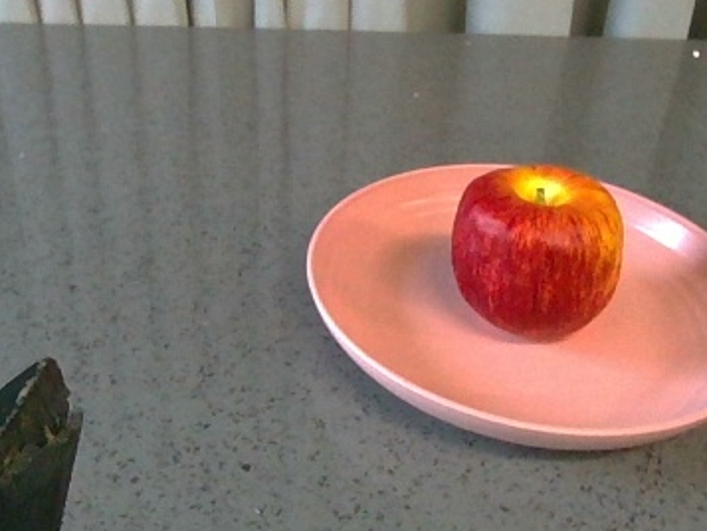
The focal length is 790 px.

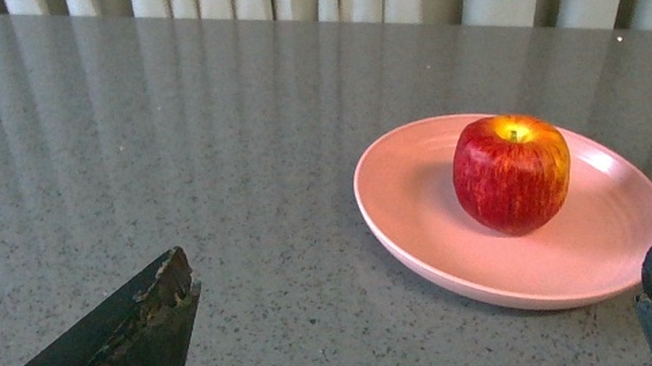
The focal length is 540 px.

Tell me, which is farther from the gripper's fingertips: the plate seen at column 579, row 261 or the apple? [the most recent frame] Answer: the plate
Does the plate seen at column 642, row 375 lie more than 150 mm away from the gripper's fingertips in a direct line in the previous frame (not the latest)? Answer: yes
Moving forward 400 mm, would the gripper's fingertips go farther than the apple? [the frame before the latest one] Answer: yes
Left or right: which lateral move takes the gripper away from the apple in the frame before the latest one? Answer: left
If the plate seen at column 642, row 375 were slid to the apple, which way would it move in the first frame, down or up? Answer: up
